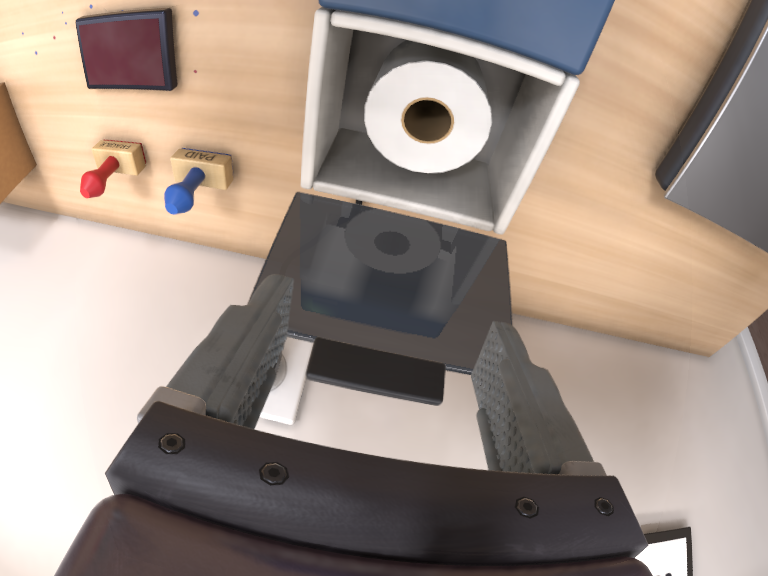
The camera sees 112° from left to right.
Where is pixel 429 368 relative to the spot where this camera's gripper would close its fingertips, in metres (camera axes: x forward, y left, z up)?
(0.017, -0.019, -0.019)

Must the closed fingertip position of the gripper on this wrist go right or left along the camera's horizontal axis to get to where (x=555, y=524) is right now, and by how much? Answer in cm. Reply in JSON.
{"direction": "right", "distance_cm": 2.8}

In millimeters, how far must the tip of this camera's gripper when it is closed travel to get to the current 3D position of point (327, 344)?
31

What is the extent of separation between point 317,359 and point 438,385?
2.09 inches

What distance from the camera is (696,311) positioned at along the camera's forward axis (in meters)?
0.381

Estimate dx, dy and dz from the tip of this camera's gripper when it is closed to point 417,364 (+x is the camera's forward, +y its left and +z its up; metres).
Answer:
(0.017, -0.013, -0.017)

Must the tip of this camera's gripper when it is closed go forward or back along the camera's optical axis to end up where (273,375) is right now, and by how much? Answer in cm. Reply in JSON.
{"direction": "back", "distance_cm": 2.6}

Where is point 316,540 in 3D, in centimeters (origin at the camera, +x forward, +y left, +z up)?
(4.6, 0.9, -3.5)

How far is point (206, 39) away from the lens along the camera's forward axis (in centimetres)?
23.1

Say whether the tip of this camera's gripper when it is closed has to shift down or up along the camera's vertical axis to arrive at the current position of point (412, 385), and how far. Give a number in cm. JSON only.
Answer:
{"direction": "down", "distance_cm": 2.5}

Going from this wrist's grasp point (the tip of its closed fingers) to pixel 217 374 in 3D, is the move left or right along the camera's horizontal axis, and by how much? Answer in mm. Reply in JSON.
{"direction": "left", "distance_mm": 41}

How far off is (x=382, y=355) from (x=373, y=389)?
16 mm

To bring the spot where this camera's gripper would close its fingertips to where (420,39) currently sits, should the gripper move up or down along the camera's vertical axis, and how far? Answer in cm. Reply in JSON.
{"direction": "up", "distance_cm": 12.9}

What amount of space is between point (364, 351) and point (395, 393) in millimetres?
23

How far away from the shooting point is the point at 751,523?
288mm

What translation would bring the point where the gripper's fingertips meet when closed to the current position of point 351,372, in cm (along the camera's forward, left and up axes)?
(0.9, 1.5, -1.9)

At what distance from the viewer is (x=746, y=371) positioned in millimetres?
452

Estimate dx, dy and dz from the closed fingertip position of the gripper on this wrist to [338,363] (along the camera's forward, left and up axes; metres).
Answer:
(0.011, 0.021, -0.015)

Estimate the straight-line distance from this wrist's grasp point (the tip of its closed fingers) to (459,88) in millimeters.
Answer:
128

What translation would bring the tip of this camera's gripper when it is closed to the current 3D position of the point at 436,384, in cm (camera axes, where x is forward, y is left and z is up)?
(1.3, -2.1, -2.5)
